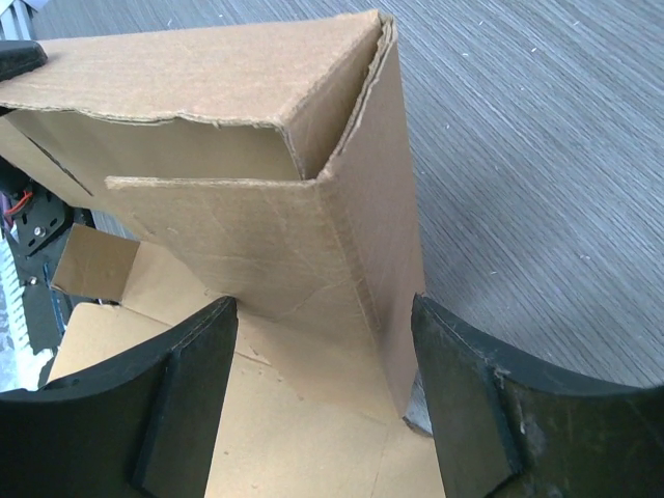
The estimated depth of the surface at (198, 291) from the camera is 0.323 m.
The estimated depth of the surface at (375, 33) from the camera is 0.105 m.
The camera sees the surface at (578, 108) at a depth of 0.240 m.
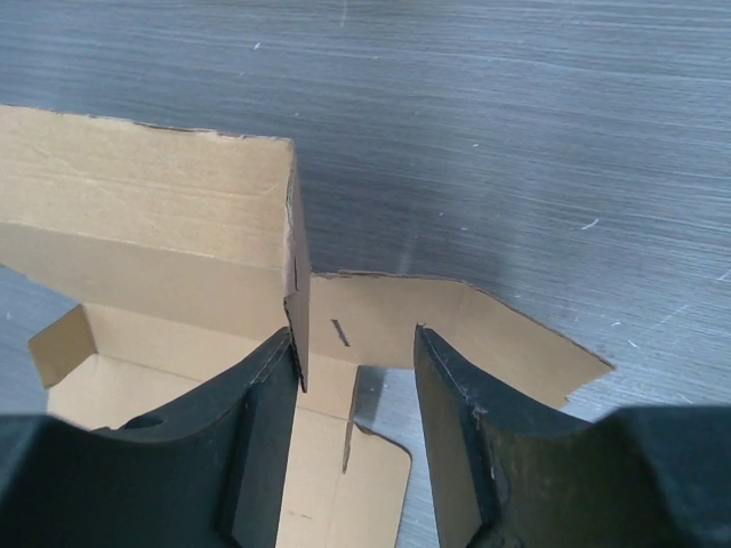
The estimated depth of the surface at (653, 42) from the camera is 0.305 m.
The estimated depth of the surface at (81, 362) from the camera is 0.403 m.
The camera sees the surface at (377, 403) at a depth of 0.369 m.
